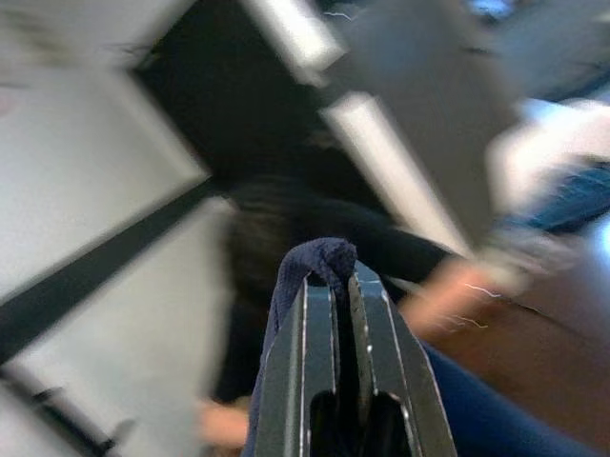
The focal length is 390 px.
### How far does the spot at pixel (396, 327) lie from the point of view of this shot?
roughly 3.0 inches

### Using depth, how far is the navy cloth at (320, 256) from the spot at pixel (396, 327)?
roughly 1.2 inches

### how far is the spot at pixel (430, 417) from the spot at pixel (370, 362) in real life
roughly 0.5 inches

### What's the z-distance of the navy cloth at (320, 256) from the camera?
roughly 4.0 inches

### Which one is more in the foreground, the spot at pixel (337, 269) or the spot at pixel (430, 417)?
the spot at pixel (430, 417)

### Depth reading at the spot at pixel (358, 368)?
roughly 2.9 inches

### The spot at pixel (337, 269) from the spot at pixel (369, 302), distance?
roughly 0.6 inches

